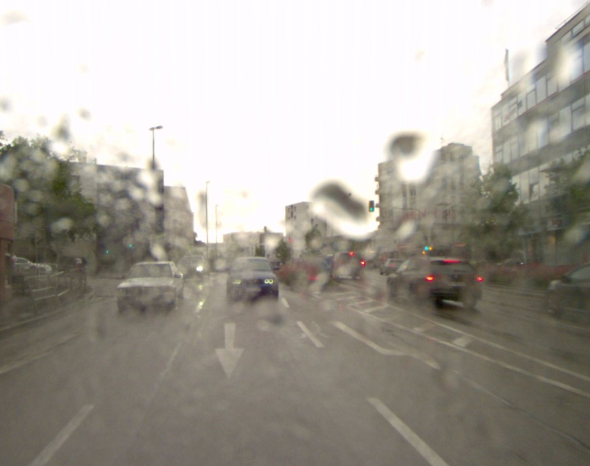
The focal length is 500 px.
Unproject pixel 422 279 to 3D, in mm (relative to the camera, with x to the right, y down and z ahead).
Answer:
(3187, 1263, 13812)

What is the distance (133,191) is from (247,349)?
66.1 m

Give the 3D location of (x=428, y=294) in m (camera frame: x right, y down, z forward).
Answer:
(3.35, 1.67, 13.73)

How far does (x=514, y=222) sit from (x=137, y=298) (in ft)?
122

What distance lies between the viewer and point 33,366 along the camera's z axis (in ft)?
23.5

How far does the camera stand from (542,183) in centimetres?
4452

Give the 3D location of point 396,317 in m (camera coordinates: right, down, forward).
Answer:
(2.43, 2.17, 13.20)

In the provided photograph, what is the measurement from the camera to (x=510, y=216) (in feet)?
143

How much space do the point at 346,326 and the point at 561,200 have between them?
36.1 meters

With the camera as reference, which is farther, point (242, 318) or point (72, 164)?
point (72, 164)

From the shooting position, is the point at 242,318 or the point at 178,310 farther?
the point at 178,310

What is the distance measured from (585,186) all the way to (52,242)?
174 feet

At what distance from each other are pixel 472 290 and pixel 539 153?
35.7 metres

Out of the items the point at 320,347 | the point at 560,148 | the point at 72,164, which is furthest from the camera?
the point at 72,164

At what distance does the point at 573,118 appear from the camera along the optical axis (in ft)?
135

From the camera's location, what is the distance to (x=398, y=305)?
16121 mm

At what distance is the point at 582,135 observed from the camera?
39.1 meters

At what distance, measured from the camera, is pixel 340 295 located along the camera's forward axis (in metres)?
19.3

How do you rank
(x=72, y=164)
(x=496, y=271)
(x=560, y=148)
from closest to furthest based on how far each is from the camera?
(x=496, y=271) → (x=560, y=148) → (x=72, y=164)

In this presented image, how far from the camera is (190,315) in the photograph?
13.2 m

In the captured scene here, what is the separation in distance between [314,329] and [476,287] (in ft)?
16.6

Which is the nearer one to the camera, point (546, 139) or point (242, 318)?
point (242, 318)

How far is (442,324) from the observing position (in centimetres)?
1210
